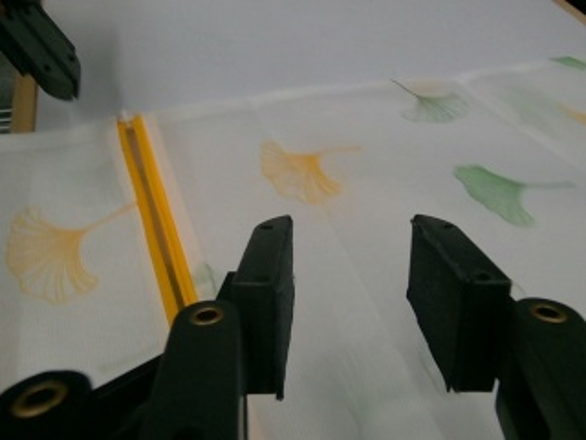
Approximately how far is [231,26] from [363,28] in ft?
0.38

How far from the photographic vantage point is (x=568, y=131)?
282 millimetres

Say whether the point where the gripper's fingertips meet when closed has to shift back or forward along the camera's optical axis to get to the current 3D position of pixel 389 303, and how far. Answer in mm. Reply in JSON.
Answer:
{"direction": "forward", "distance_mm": 71}

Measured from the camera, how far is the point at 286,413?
0.508ft

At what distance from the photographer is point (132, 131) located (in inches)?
9.64

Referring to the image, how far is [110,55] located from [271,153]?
145mm

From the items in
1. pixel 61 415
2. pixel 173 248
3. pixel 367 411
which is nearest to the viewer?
pixel 61 415

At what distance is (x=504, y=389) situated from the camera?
0.07m

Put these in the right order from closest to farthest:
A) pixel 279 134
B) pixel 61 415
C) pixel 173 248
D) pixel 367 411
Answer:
pixel 61 415, pixel 367 411, pixel 173 248, pixel 279 134

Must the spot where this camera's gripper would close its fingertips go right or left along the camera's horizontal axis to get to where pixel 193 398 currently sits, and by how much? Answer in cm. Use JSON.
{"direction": "left", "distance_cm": 2.8}

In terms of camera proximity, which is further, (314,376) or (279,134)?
(279,134)

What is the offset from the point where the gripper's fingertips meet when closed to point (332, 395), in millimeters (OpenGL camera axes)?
(0, -64, -47)

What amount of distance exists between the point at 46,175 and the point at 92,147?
0.03 metres

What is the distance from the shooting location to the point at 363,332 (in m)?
0.17

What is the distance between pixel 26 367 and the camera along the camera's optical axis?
0.16 m

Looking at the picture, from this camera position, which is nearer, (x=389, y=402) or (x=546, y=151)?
(x=389, y=402)

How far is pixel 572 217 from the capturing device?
230 millimetres

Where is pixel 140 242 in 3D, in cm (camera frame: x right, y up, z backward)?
(-7.4, -1.1, -19.9)

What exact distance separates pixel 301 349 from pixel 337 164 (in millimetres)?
113

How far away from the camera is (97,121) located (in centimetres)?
24.7

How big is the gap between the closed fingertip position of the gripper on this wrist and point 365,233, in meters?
0.10

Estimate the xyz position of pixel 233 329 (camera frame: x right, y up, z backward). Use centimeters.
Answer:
(-0.9, -1.7, -6.4)

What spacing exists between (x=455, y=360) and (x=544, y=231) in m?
0.19

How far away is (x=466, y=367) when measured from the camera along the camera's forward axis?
0.07 m

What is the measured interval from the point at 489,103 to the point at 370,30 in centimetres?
12.6

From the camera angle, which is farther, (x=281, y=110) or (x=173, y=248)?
(x=281, y=110)

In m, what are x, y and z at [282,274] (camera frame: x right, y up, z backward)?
(-0.002, -0.011, -0.080)
